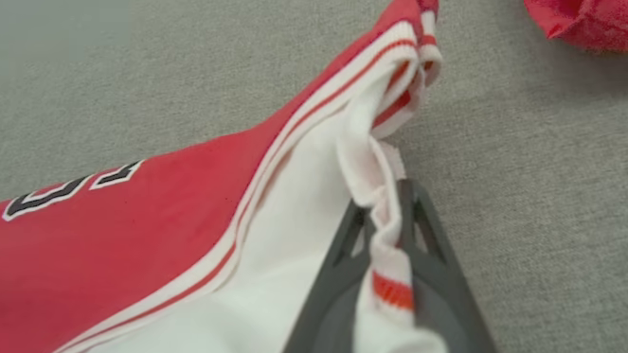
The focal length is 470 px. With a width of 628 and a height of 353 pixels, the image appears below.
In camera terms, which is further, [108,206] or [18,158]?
[18,158]

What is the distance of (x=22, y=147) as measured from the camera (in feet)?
0.92

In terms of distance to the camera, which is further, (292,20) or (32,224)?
(292,20)

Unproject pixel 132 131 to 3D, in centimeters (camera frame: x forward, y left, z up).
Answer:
(25.3, 9.2, 2.3)

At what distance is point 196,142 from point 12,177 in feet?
0.36

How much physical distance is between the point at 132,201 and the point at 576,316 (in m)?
0.17

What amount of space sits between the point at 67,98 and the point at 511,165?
26.2 centimetres

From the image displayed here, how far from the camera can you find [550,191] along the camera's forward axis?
0.15 meters

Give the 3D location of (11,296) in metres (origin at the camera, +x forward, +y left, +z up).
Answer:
(0.193, 0.114, -0.046)

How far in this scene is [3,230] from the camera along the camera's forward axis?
21.5 centimetres

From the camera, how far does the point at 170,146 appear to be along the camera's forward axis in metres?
0.23

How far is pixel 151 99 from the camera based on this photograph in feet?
0.87

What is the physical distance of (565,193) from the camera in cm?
14.7

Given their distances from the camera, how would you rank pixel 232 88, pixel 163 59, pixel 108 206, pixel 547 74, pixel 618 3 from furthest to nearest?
1. pixel 163 59
2. pixel 232 88
3. pixel 108 206
4. pixel 547 74
5. pixel 618 3

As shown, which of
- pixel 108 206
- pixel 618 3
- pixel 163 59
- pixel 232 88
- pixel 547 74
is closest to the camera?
pixel 618 3

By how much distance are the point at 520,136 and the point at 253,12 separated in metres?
0.19

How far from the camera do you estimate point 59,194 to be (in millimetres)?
217

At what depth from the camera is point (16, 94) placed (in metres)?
0.33

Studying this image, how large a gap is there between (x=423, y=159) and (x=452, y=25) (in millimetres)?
83

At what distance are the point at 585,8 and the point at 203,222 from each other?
0.15 metres

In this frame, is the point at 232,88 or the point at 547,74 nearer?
the point at 547,74

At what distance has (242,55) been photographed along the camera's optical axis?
262 millimetres

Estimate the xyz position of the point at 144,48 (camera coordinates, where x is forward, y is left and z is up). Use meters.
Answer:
(0.308, 0.106, 0.081)
